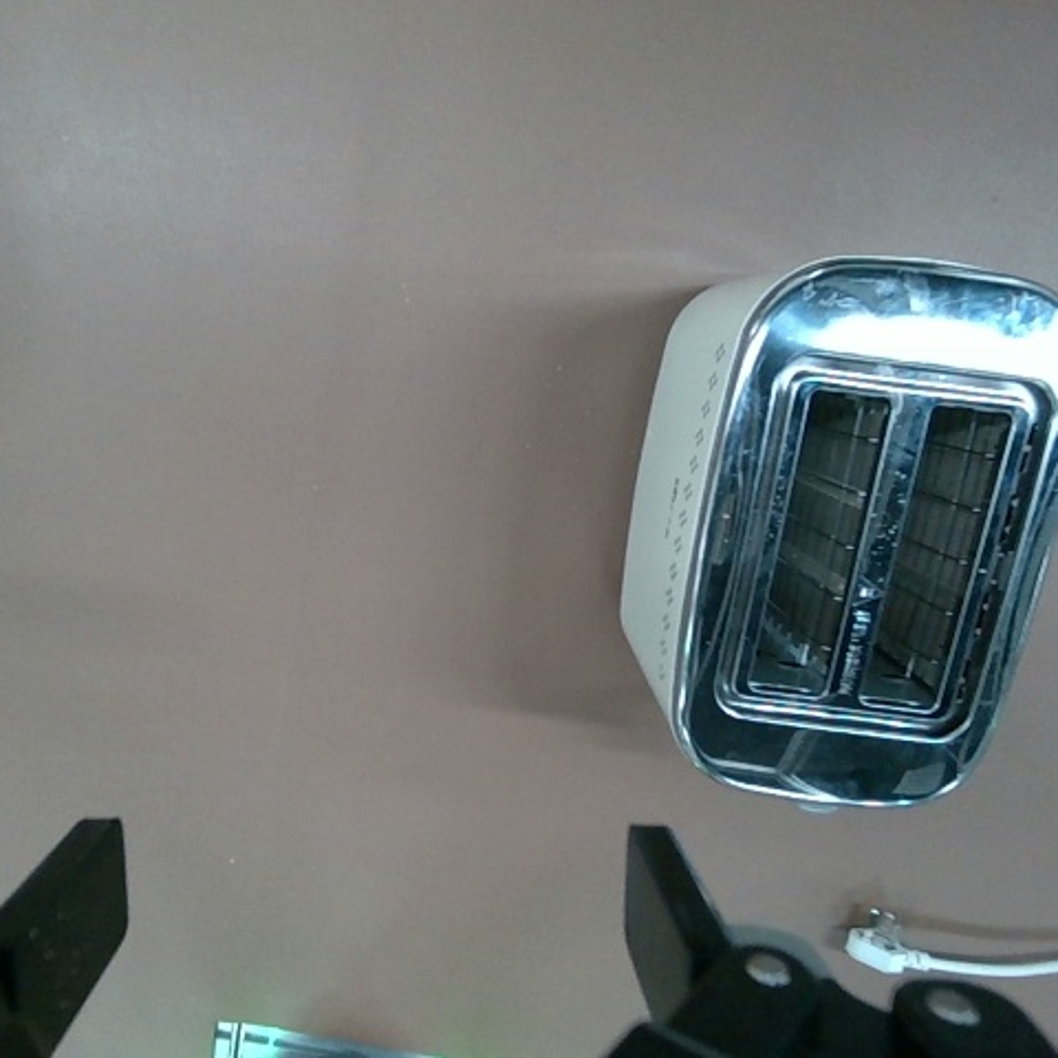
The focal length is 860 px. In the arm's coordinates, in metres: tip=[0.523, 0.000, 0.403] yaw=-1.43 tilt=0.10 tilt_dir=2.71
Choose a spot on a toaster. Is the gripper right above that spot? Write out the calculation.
Toaster: pixel (862, 435)
Spot straight below the gripper: (450, 501)
Error right in the picture ≈ 0.190 m
Error up in the picture ≈ 0.056 m
Picture right, in the arm's axes = (cos(yaw), sin(yaw)) = (cos(-1.43), sin(-1.43)) = (0.140, -0.990)
Picture up, in the arm's axes = (-sin(yaw), cos(yaw)) = (0.990, 0.140)
Move = error right × picture right + error up × picture up = 0.190 × (0.140, -0.990) + 0.056 × (0.990, 0.140) = (0.082, -0.180) m
Goal = tip + move = (0.523, 0.000) + (0.082, -0.180) = (0.605, -0.180) m
Length of the move = √(0.082² + (-0.180)²) = 0.198 m
Lined up (within 0.02 m)? 0.198 ≥ 0.02, so no
